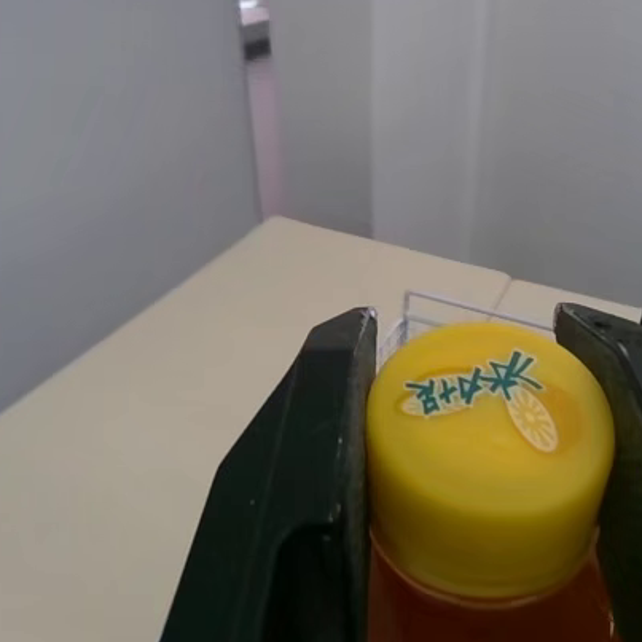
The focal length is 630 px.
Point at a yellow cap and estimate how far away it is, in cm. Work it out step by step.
Pixel: (493, 434)
Edges: (489, 322), (489, 598)
Apparent size = 598 - 322 = 276 px
Real size: about 3.4 cm
Depth = focal length * real size / apparent size = 630 * 3.4 / 276 = 7.8 cm
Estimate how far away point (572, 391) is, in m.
0.078
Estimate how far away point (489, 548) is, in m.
0.068
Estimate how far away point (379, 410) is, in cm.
7.7
